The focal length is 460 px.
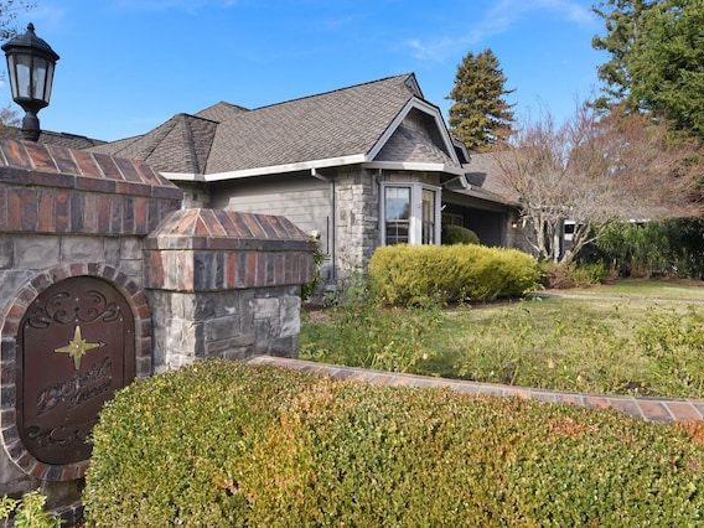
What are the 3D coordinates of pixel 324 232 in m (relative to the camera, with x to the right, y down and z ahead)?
(-0.65, -0.75, 10.74)

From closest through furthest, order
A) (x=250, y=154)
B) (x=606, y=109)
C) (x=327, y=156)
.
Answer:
1. (x=327, y=156)
2. (x=250, y=154)
3. (x=606, y=109)

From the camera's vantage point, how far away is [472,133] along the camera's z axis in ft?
104

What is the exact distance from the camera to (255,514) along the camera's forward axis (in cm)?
160

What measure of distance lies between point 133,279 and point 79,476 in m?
0.95

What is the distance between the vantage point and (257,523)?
62.9 inches

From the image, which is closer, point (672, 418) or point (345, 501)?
point (345, 501)

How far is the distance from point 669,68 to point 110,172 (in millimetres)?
20904

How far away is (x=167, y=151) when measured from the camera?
12.6 metres

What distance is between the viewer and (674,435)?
1.39 m

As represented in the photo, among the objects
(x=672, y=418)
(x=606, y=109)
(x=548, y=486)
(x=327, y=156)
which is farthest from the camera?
(x=606, y=109)

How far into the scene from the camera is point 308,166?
10168 millimetres

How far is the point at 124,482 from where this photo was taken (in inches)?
73.0

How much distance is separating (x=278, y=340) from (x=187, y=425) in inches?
45.5

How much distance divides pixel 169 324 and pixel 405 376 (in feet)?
4.20

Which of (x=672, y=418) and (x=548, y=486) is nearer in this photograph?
(x=548, y=486)

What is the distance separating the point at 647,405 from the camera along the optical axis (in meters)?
1.98

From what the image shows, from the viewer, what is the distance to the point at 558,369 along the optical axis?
3.42 metres

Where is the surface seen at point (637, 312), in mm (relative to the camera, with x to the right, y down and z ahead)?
(5395, 921, 8477)

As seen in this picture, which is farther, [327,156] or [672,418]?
[327,156]

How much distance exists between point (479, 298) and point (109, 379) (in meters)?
9.02

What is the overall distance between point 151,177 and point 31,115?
2.79 metres

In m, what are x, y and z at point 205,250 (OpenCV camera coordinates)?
(-0.73, -0.07, 2.28)
